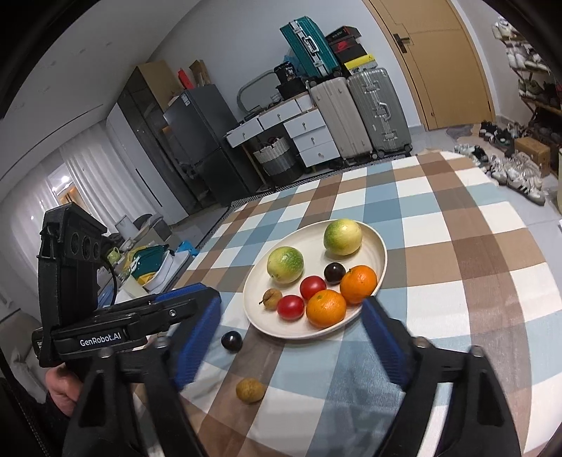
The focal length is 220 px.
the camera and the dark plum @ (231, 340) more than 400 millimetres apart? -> No.
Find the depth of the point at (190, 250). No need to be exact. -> The camera is separated from the point at (190, 250) by 137 centimetres.
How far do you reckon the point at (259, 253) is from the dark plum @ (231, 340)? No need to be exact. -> The straight-line distance between the point at (259, 253) and the dark plum @ (231, 340) is 20 centimetres.
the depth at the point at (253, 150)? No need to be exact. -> The camera sees the point at (253, 150) at a depth of 218 centimetres.
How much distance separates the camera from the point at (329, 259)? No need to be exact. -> Relative to the camera, the point at (329, 259) sits at a depth of 30 centimetres.
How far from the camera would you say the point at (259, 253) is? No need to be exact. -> The distance between the lens and the point at (259, 253) is 41 centimetres.
